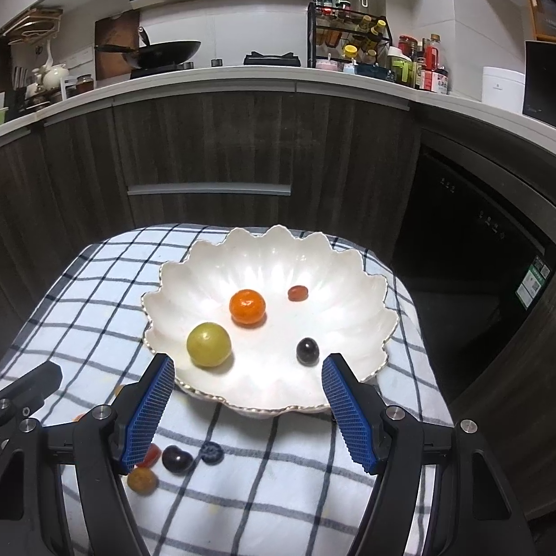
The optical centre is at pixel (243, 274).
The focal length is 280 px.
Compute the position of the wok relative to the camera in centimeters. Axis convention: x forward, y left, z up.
(75.4, 27.5, 88.8)
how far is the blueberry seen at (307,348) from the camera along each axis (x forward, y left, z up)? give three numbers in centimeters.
(28.7, -6.4, -7.1)
